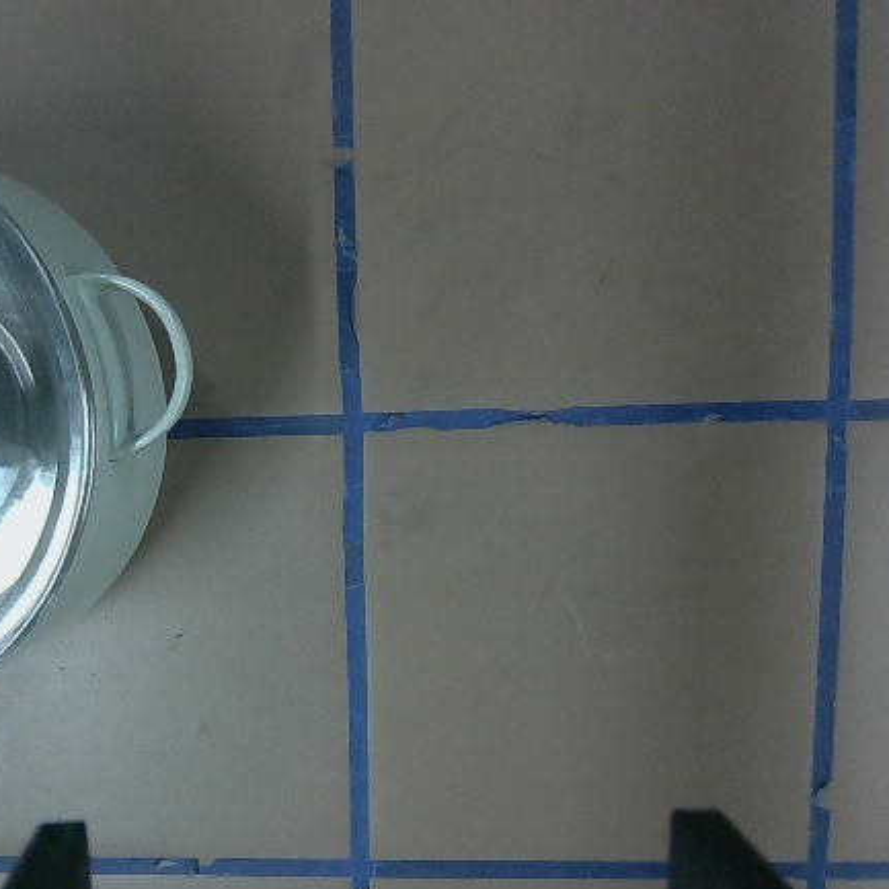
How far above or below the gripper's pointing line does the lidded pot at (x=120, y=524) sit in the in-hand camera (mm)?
21 up
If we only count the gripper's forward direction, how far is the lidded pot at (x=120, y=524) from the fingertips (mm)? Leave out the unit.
259
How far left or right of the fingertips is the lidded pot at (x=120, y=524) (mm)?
93 to the left
